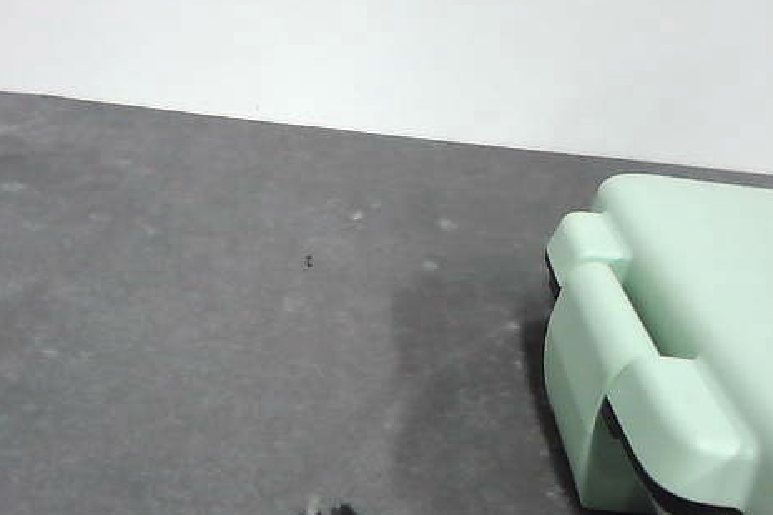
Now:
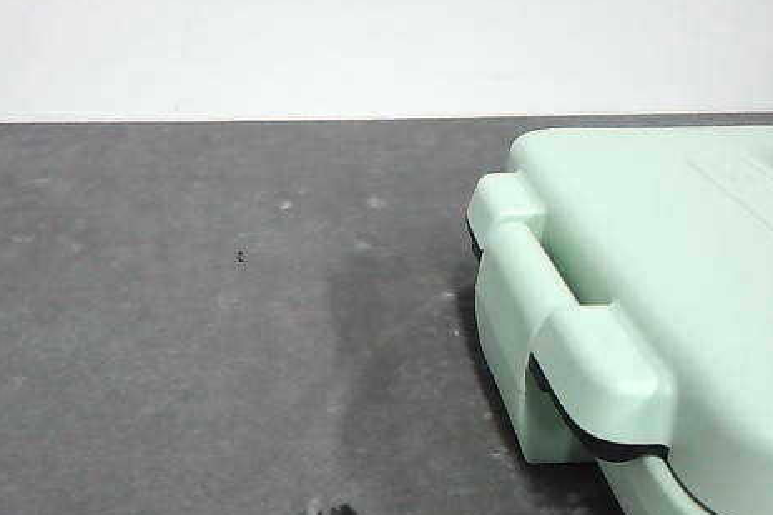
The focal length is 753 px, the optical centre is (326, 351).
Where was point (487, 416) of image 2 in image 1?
[544, 453]
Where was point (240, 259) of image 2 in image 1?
[308, 264]
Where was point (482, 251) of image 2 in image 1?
[561, 288]
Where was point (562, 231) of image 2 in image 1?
[647, 279]
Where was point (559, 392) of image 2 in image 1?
[633, 441]
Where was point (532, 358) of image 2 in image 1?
[606, 402]
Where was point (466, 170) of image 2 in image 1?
[541, 204]
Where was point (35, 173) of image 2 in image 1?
[116, 154]
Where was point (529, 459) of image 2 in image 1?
[584, 503]
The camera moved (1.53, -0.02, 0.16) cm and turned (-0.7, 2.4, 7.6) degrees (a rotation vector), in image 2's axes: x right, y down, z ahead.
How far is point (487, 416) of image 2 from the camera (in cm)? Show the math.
Match in image 1: (544, 453)
Lens distortion: small
With the camera's turn undone = (544, 453) rotated by (0.7, -2.4, -7.6) degrees = (521, 415)
Shift in x = 521 - 487 = 34 px
Pixels from centre = 521 - 326 = 195 px
Depth = (focal length · move right - pixels from centre · move ahead) / shift = (753 · 1.53 - 195 · 0.16) / 34 = (1152.09 - 31.2) / 34 = 1120.89 / 34 = 33.0 cm
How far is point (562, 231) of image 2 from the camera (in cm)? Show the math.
Match in image 1: (647, 279)
Lens distortion: small
With the camera's turn undone = (647, 279) rotated by (0.7, -2.4, -7.6) degrees = (598, 232)
Shift in x = 598 - 562 = 36 px
Pixels from centre = 598 - 326 = 272 px
Depth = (focal length · move right - pixels from centre · move ahead) / shift = (753 · 1.53 - 272 · 0.16) / 36 = (1152.09 - 43.52) / 36 = 1108.57 / 36 = 30.8 cm
